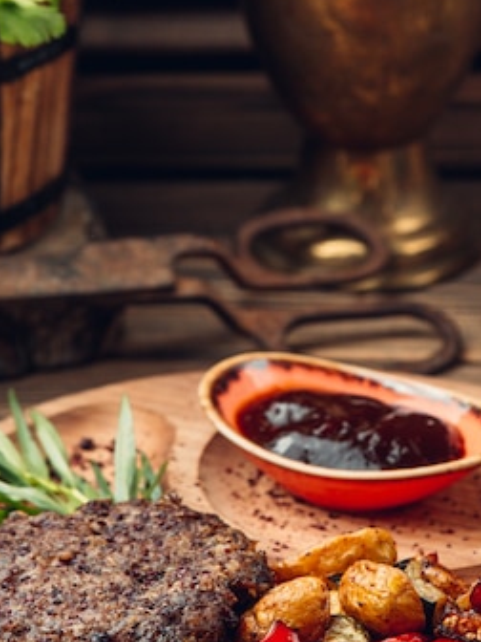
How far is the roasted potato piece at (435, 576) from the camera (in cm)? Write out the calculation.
Opposite edges: (410, 558), (455, 603)
True span ~ 2.1 cm
Span in the image = sqrt((455 - 410)**2 + (603 - 558)**2) = 64 px
Focal length ~ 2650 px
Depth = focal length * true span / span in the image = 2650 * 2.1 / 64 = 87.0 cm
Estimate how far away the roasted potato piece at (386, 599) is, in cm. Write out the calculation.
Opposite edges: (339, 601), (421, 601)
True span ~ 2.7 cm
Span in the image = 421 - 339 = 82 px
Depth = focal length * true span / span in the image = 2650 * 2.7 / 82 = 87.3 cm
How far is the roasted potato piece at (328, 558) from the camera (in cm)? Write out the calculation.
Opposite edges: (274, 571), (396, 542)
True span ~ 4.3 cm
Span in the image = sqrt((396 - 274)**2 + (571 - 542)**2) = 125 px
Depth = focal length * true span / span in the image = 2650 * 4.3 / 125 = 91.2 cm
